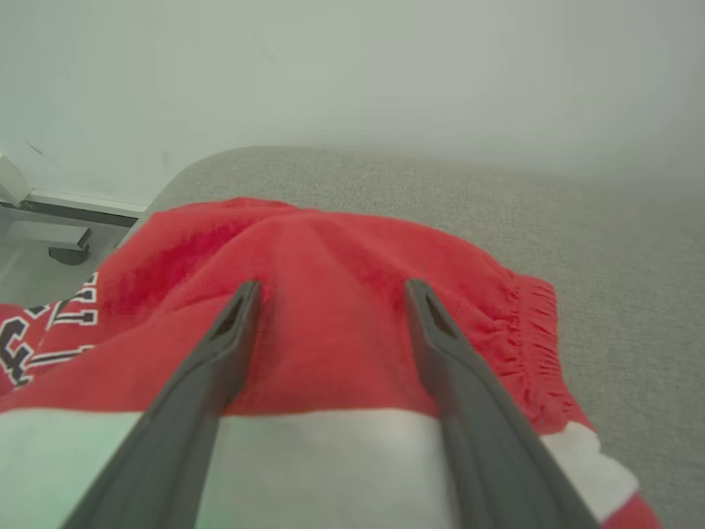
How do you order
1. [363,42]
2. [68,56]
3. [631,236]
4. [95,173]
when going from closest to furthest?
1. [631,236]
2. [363,42]
3. [68,56]
4. [95,173]

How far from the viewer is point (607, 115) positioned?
34.7cm

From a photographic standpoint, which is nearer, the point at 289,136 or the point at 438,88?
the point at 438,88

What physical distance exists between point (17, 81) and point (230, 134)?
1.083 ft

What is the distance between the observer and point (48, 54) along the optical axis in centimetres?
41.2

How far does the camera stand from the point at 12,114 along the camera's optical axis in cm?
50.2

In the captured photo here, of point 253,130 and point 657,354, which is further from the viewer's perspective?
point 253,130

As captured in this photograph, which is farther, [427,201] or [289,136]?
[289,136]

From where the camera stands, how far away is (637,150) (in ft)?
1.20

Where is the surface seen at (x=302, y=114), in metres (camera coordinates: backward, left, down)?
(-0.409, 0.059, -0.174)

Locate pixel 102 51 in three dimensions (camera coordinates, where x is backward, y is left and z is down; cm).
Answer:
(-39.8, 30.2, -25.9)

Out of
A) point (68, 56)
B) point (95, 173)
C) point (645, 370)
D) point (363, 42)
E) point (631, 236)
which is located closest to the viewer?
point (645, 370)

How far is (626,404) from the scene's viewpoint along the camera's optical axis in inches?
7.14

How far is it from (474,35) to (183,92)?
33.2 cm

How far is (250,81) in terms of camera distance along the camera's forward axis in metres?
0.39

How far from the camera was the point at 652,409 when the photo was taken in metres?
0.18

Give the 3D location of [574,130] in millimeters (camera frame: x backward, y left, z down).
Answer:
(-363, -219, -133)

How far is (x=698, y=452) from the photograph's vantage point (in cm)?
16.8

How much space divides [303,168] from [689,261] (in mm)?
292

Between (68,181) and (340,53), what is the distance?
557 mm

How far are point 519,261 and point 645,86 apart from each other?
232 millimetres

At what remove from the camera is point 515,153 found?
394 mm
